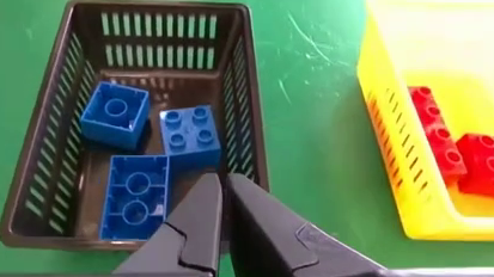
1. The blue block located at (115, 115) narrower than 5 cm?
yes
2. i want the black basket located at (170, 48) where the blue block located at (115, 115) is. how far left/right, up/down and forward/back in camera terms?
2.9 cm to the left; 4.7 cm down; 4.0 cm back
